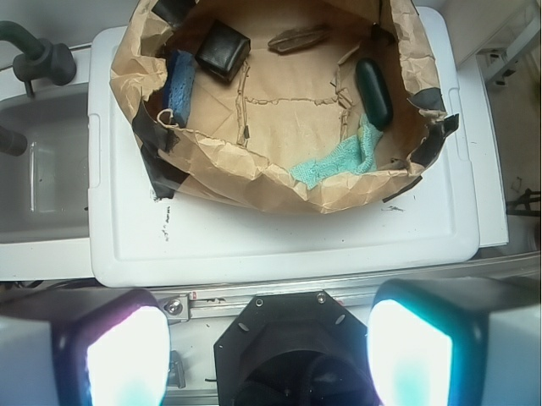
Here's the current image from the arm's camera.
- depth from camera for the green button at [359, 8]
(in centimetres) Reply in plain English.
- I can't answer that: there isn't a green button in the photo.
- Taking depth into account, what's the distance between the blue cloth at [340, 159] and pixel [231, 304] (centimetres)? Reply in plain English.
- The distance is about 18.5 centimetres.
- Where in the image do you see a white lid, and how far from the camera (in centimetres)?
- [279, 244], 29.0 centimetres
